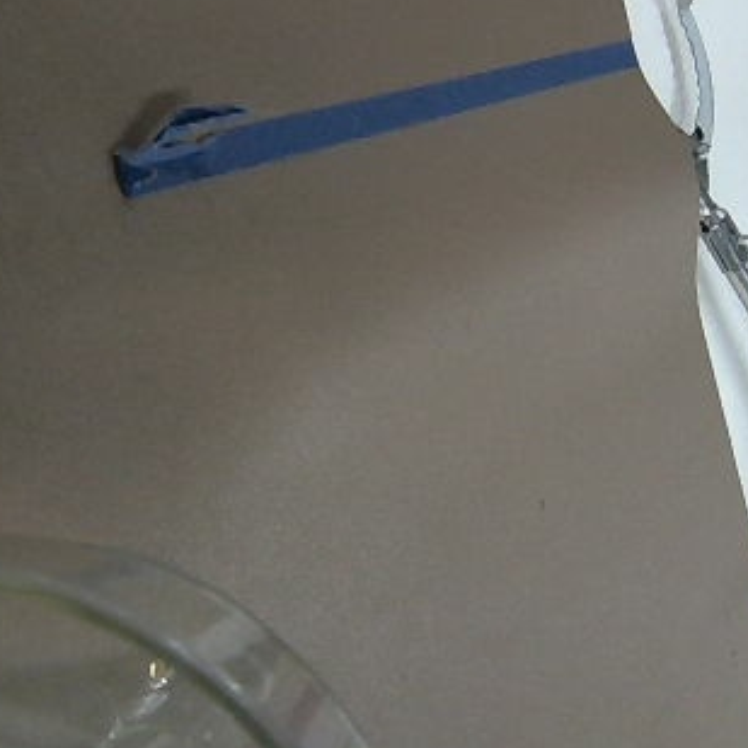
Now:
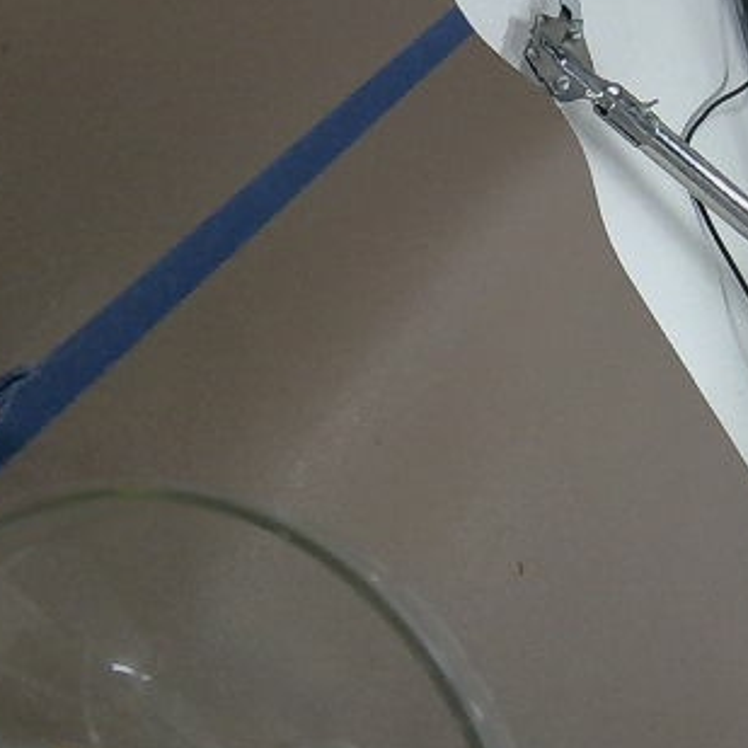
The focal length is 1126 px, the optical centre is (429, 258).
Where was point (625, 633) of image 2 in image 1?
[611, 613]
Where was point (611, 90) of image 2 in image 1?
[717, 213]
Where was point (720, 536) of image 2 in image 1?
[714, 584]
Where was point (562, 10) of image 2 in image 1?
[696, 131]
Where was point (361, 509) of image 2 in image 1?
[436, 377]
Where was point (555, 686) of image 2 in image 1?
[541, 618]
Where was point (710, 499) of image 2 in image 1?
[715, 549]
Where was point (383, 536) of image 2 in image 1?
[446, 408]
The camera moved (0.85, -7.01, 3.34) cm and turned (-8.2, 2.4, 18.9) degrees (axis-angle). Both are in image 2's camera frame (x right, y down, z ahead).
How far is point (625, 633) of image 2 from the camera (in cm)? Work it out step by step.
Match in image 1: (611, 613)
Lens distortion: small
Corrected for the turn = (611, 613) rotated by (8.2, -2.4, -18.9) degrees = (634, 377)
Parallax in y = 377 - 633 = -256 px
Pixels from centre = 377 - 258 = 119 px
Depth = (focal length * move down - pixels from centre * move ahead) / parallax = (1126 * (-7.01) - 119 * 3.34) / (-256) = (-7893.26 - 397.46) / (-256) = -8290.72 / (-256) = 32.4 cm
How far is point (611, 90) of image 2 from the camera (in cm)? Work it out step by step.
Match in image 1: (717, 213)
Lens distortion: small
Corrected for the turn = (717, 213) rotated by (8.2, -2.4, -18.9) degrees = (617, -31)
Parallax in y = -31 - 90 = -121 px
Pixels from centre = -31 - 258 = -289 px
Depth = (focal length * move down - pixels from centre * move ahead) / parallax = (1126 * (-7.01) - (-289) * 3.34) / (-121) = (-7893.26 - (-965.26)) / (-121) = -6928 / (-121) = 57.3 cm
